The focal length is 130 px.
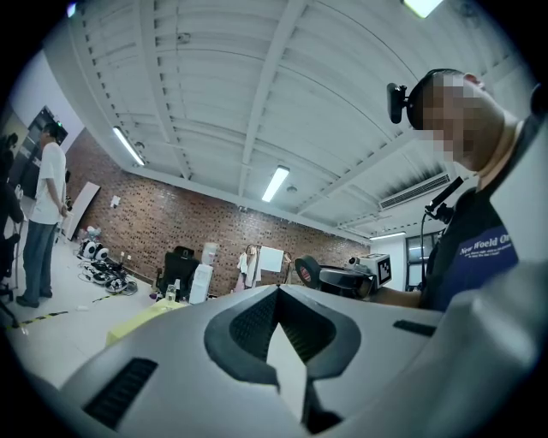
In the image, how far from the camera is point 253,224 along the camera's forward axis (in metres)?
3.30

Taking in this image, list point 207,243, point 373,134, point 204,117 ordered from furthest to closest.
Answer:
point 207,243
point 204,117
point 373,134

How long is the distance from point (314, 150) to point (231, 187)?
237.0 cm

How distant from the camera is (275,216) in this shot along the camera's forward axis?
11.679 feet

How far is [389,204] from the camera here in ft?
6.93

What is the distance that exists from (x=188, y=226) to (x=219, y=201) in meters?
0.98

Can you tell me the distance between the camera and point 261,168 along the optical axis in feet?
8.18

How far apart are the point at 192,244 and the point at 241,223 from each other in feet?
4.27

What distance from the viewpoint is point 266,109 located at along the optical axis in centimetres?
135.6

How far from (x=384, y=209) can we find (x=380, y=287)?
282.6 centimetres

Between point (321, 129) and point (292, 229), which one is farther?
point (292, 229)

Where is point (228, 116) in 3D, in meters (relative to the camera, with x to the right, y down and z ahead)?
(-0.699, -1.493, 1.493)

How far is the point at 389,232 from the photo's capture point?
369.4 centimetres

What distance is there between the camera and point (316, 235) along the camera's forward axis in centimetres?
385.0

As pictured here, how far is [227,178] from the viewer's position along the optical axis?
3.03 meters

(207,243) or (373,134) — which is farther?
(207,243)

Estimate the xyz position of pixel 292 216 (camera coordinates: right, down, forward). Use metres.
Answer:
(0.445, -0.134, 3.718)

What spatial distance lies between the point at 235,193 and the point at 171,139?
1.96 m

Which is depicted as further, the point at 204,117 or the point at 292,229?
the point at 292,229

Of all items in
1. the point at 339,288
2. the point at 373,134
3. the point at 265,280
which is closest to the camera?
the point at 339,288

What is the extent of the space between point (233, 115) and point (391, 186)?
309.8 centimetres

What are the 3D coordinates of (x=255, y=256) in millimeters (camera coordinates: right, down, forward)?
(-430, 717, 2523)

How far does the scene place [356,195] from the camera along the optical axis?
8.326ft
